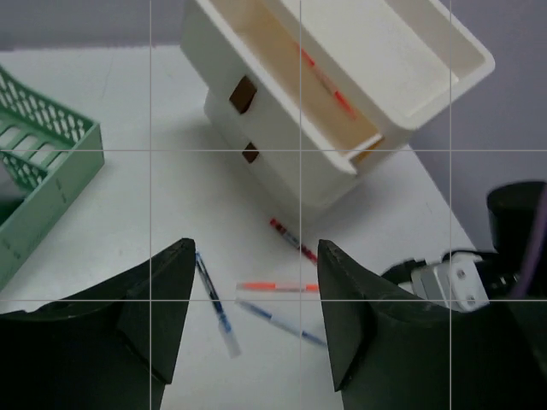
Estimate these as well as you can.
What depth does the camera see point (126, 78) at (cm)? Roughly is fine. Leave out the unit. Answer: 54
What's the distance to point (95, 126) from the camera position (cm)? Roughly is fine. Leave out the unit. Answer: 39
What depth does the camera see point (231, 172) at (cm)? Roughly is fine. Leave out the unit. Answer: 53
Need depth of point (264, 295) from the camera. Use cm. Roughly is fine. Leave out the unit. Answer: 47
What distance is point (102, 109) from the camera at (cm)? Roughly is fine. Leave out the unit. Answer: 50
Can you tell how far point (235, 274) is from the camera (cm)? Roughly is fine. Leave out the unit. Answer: 47
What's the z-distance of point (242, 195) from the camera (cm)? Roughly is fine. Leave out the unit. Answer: 52
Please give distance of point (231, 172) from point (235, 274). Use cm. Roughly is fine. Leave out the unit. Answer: 16
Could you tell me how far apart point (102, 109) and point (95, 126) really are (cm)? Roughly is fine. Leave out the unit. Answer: 13
